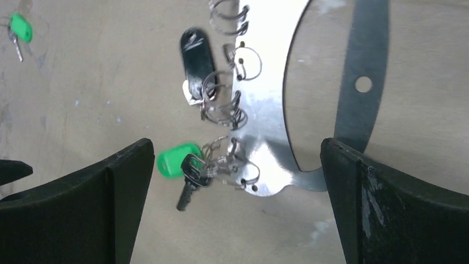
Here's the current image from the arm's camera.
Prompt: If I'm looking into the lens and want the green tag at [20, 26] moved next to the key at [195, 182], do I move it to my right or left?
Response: left

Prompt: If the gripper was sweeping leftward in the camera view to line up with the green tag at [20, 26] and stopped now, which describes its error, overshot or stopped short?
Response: stopped short

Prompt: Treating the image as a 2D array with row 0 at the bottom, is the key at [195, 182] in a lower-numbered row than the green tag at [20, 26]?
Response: yes

